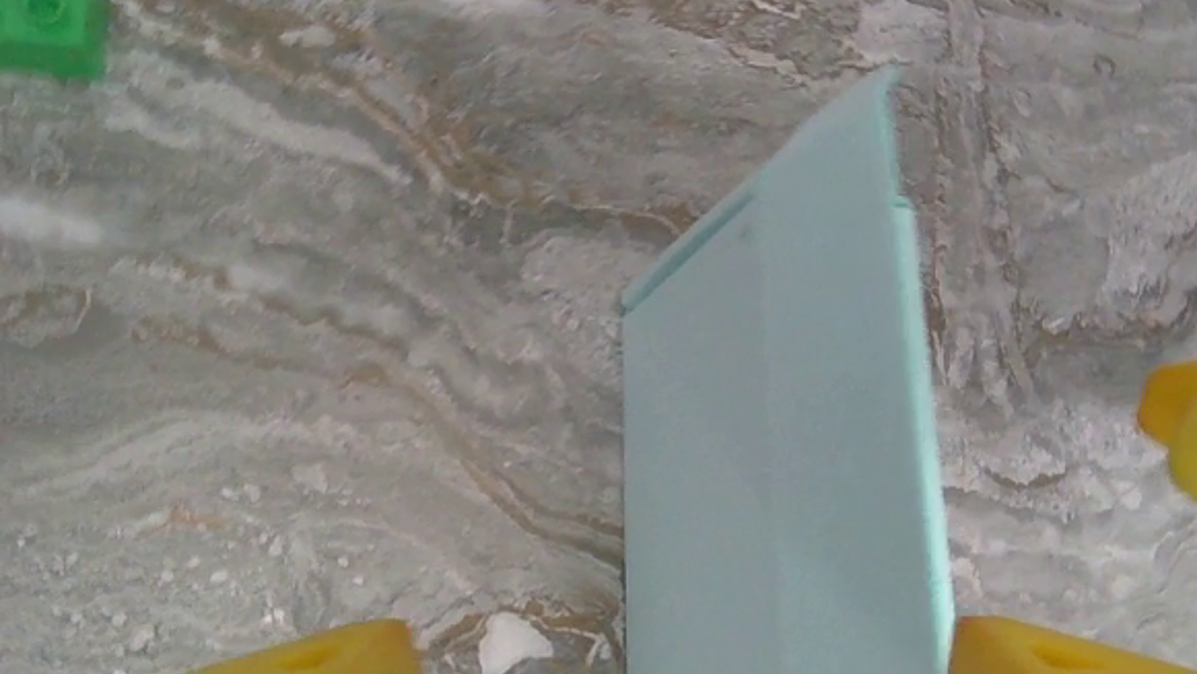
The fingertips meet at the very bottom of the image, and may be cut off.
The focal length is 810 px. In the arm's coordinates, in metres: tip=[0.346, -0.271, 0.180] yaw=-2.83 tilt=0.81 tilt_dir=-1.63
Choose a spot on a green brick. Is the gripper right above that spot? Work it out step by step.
Green brick: pixel (52, 1)
Going straight down, the gripper lands at: (486, 631)
Error right in the image ~ -0.132 m
Error up in the image ~ 0.167 m
Image right, in the arm's axes = (cos(yaw), sin(yaw)) = (cos(-2.83), sin(-2.83)) = (-0.952, -0.307)
Image up, in the arm's axes = (-sin(yaw), cos(yaw)) = (0.307, -0.952)
Move = error right * image right + error up * image up = -0.132 * (-0.952, -0.307) + 0.167 * (0.307, -0.952) = (0.177, -0.118) m
Target = tip + move = (0.346, -0.271) + (0.177, -0.118) = (0.523, -0.389) m
Length of the move = sqrt(0.177**2 + (-0.118)**2) = 0.213 m
Lined up (within 0.02 m)? 0.213 >= 0.02, so no
